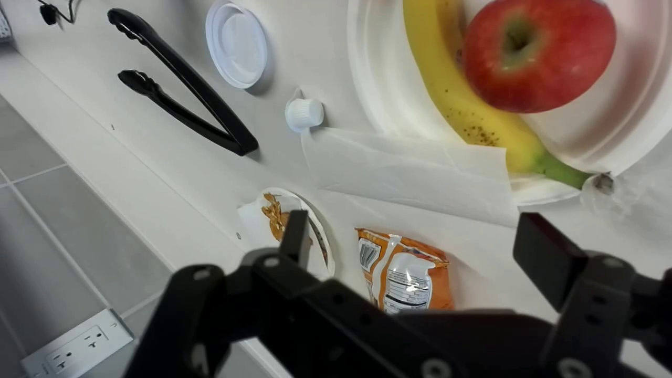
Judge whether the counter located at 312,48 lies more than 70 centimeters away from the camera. no
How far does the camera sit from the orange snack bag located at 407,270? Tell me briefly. Somewhere near 34.7 centimeters.
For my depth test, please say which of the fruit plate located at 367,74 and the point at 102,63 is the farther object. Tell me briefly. The point at 102,63 is deeper.
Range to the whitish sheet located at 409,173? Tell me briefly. That's 33.6 centimeters.
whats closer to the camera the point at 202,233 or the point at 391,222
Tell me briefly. That's the point at 391,222.
